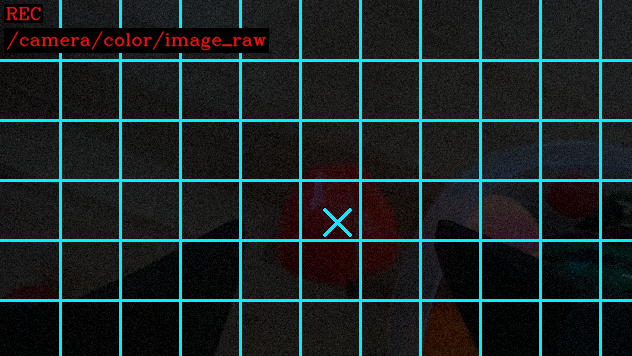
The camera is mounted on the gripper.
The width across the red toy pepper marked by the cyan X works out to 57 millimetres.
